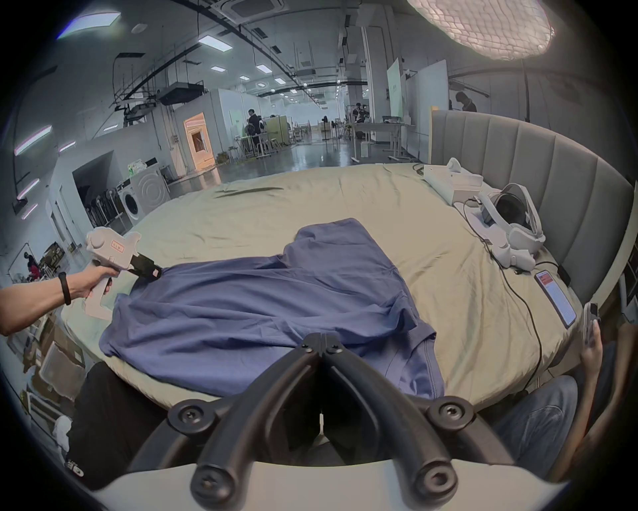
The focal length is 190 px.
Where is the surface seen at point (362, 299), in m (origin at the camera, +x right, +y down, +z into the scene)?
(0.067, 0.068, 0.284)

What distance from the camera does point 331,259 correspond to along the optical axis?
37.1cm

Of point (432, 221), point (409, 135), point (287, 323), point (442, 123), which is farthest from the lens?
point (409, 135)

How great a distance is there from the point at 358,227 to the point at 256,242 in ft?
0.846

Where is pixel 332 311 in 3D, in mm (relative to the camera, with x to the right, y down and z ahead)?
(20, 83, 272)

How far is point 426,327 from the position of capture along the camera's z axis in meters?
0.221

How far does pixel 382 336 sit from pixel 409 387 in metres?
0.076

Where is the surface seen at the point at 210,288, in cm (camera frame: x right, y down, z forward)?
(-22.0, 6.6, 34.2)

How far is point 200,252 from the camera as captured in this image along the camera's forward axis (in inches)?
18.14

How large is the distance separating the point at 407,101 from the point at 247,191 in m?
3.939

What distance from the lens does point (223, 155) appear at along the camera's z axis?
5613 millimetres

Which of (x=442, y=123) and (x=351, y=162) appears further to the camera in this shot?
(x=351, y=162)

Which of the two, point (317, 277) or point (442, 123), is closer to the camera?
point (317, 277)

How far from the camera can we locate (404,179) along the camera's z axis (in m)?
0.746

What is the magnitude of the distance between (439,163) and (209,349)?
4.083ft

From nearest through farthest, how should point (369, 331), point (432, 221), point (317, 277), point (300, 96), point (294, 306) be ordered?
point (369, 331)
point (294, 306)
point (317, 277)
point (432, 221)
point (300, 96)

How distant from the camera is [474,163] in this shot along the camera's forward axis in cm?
56.6

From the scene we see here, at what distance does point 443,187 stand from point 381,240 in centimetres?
39.9

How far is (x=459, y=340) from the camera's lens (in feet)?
0.684

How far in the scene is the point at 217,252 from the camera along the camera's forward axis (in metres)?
0.451

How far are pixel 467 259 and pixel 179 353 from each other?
576 mm

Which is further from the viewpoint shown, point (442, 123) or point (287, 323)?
point (442, 123)

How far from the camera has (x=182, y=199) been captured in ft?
3.387
